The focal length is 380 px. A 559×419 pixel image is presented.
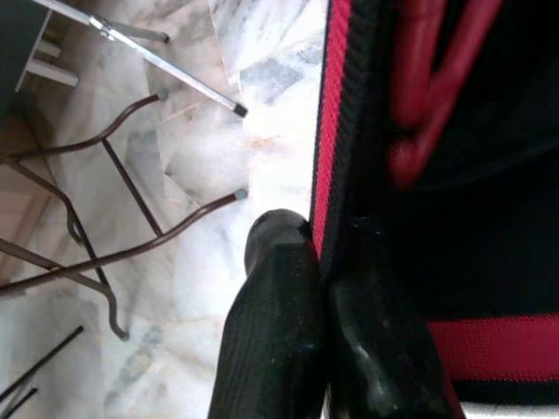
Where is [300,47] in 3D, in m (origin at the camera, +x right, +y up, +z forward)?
(0.050, 0.379, 0.880)

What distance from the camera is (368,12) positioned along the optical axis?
0.207 ft

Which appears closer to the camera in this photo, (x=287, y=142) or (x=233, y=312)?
(x=233, y=312)

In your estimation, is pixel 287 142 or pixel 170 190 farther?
pixel 170 190

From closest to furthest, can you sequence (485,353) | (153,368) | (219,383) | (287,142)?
(219,383) → (485,353) → (287,142) → (153,368)

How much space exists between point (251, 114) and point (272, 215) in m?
0.892

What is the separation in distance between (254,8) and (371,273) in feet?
3.444

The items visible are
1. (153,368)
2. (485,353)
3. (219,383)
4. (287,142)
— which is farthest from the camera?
(153,368)

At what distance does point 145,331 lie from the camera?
1.097 metres

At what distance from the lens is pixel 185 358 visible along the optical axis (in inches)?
39.17

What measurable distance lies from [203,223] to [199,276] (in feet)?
0.454

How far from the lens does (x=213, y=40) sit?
1.043 metres

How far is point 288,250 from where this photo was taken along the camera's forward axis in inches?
2.69

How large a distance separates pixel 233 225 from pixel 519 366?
0.883m

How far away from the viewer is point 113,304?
99.6 cm

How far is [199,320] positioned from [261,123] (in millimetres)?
527

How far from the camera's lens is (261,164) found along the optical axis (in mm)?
914

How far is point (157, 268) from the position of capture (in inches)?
42.96

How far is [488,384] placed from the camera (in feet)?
0.241

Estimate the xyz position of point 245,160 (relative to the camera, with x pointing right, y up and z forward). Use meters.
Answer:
(-0.085, 0.122, 0.944)

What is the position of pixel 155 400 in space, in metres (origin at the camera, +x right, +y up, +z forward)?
(-0.341, -0.528, 1.049)

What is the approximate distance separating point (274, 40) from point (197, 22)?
0.304 metres

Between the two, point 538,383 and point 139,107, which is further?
point 139,107
